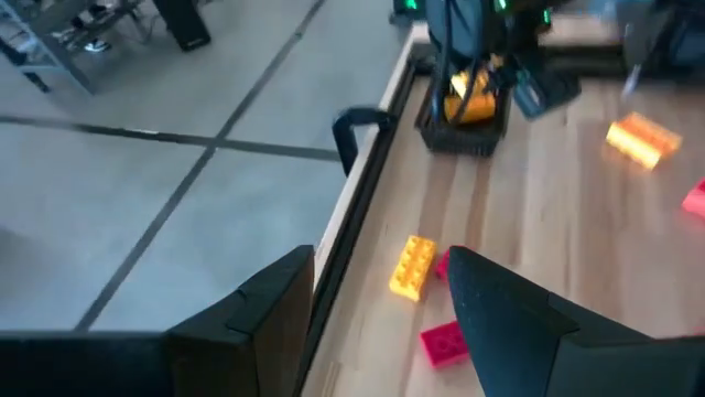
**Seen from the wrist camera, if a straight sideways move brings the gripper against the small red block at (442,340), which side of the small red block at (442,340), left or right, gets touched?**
Left.

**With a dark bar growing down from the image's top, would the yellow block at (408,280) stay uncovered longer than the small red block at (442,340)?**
No.

